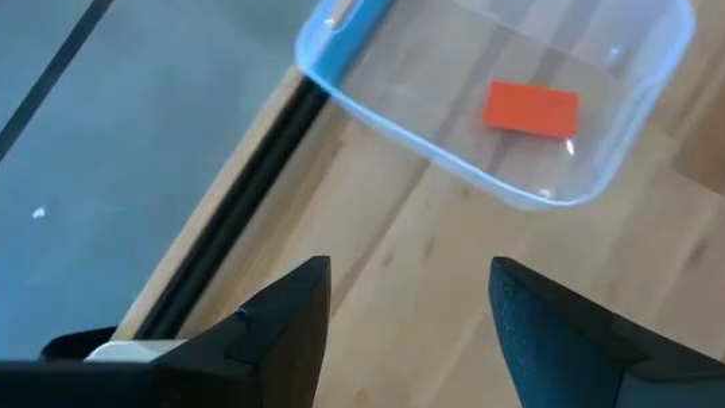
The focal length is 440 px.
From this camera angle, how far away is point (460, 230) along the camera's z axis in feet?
1.01

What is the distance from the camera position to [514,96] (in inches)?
11.86

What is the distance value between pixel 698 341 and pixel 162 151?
4.811 ft

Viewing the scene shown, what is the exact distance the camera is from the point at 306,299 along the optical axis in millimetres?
79

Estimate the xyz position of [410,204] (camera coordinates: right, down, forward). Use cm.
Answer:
(3.5, 0.0, 31.9)

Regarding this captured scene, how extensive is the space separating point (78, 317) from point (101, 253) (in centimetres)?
20.6

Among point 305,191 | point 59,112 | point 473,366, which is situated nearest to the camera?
point 473,366

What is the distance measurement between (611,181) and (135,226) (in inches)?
56.04

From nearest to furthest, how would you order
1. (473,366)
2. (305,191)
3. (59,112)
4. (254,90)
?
(473,366), (305,191), (254,90), (59,112)

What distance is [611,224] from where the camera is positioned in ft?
0.94

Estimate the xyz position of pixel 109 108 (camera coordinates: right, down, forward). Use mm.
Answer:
(-856, -325, 1499)

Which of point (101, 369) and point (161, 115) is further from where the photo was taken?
point (161, 115)

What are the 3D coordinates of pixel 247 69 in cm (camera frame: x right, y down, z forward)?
(-37.0, -43.4, 141.5)

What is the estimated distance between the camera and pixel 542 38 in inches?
12.56

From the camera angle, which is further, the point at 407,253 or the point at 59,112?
the point at 59,112

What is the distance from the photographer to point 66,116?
1531 millimetres

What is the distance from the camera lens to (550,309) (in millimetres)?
77

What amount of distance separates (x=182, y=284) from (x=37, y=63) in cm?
172.7

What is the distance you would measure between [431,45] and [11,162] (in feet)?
5.76

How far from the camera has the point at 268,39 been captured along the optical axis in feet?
4.65

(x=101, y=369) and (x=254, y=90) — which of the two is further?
(x=254, y=90)

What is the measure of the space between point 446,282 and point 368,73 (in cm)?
17.1

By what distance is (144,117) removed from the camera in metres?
1.46
